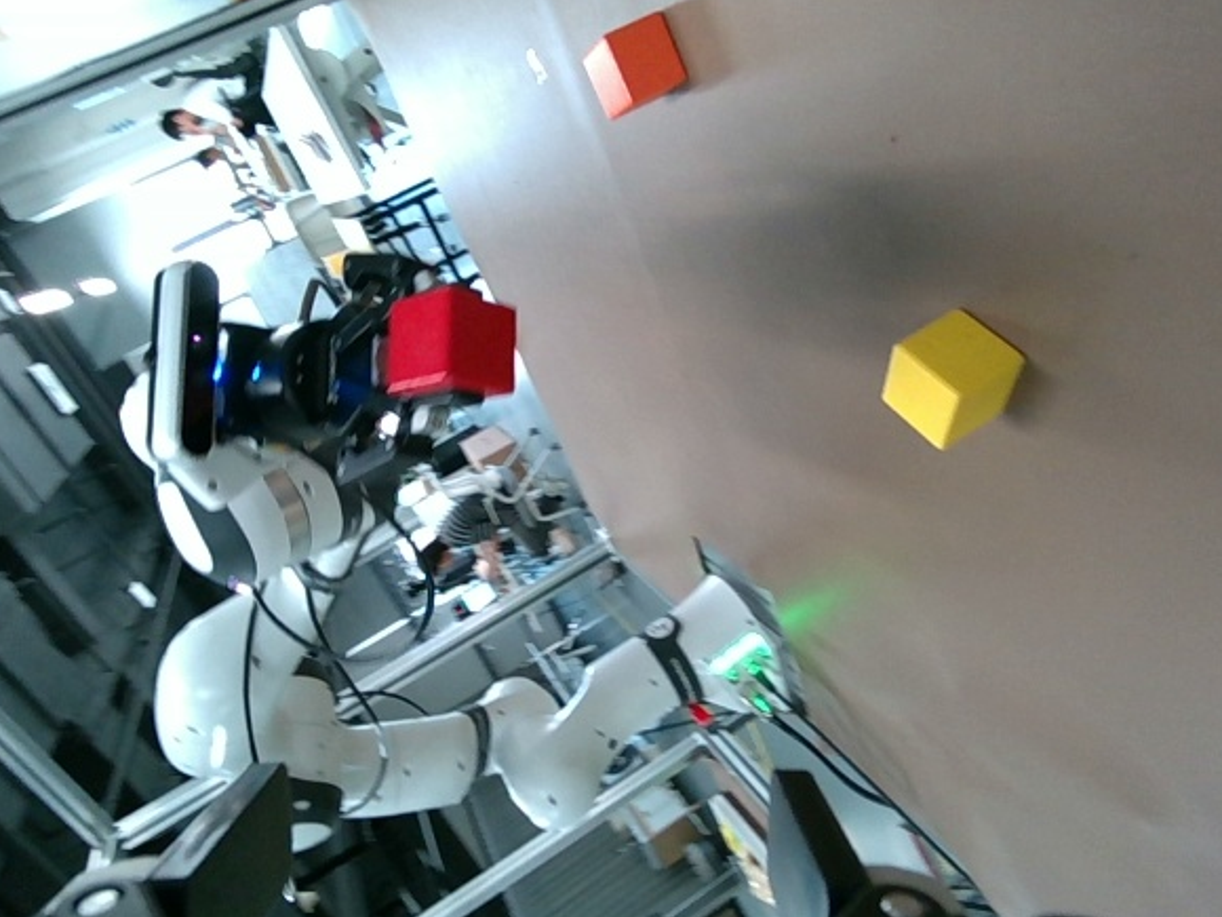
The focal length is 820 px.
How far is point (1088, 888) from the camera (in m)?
0.672
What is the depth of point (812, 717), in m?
1.113
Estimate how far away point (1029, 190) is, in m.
0.385
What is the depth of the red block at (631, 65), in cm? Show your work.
Physical size ≈ 6.5 cm
Edge pixels: (592, 84), (674, 46)
Size in the image = √((674 - 592)² + (84 - 46)²) = 90 px
Depth = focal length · physical size / size in the image = 820 · 6.5 / 90 = 59.2 cm
